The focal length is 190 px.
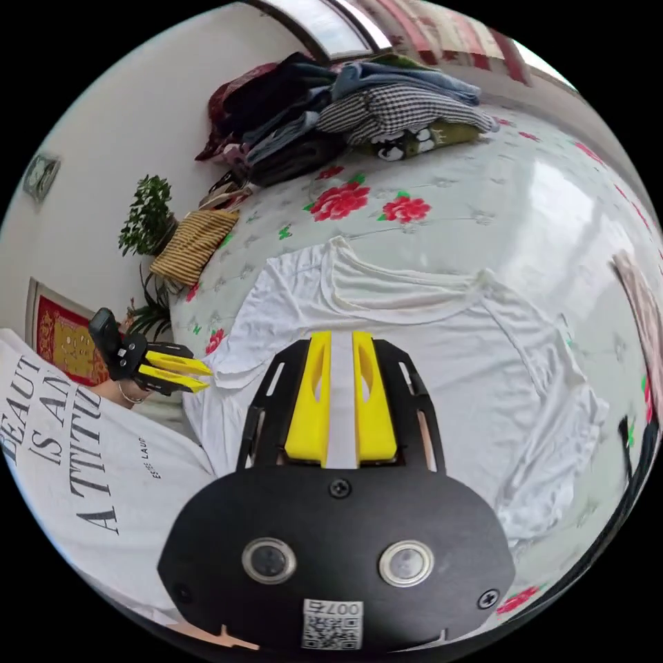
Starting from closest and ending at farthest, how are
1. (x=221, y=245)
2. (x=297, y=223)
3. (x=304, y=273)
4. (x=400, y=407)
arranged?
(x=400, y=407) → (x=304, y=273) → (x=297, y=223) → (x=221, y=245)

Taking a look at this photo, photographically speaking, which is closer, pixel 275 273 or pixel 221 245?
pixel 275 273

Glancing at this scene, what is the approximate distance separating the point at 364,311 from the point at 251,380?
195 mm

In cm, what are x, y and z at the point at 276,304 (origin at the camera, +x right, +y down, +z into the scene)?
(-9.0, -5.4, 30.2)

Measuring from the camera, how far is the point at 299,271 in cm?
31.0

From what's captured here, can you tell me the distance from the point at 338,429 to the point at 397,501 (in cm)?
17.0

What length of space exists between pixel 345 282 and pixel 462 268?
0.15m

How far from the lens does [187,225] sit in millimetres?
522

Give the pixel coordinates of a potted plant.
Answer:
[146,214]

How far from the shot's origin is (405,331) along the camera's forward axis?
20.3 centimetres

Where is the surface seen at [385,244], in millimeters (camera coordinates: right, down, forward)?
(76, -135, 257)

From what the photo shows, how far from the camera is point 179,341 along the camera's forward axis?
0.46 meters

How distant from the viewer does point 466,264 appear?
0.640 ft

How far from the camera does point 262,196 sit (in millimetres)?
545

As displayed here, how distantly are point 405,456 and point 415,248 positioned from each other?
10.10 inches

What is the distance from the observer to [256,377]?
0.28 meters

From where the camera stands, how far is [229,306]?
0.38 metres

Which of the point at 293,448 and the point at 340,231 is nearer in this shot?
the point at 293,448

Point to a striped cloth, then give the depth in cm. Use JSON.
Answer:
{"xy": [193, 242], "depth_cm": 50.8}
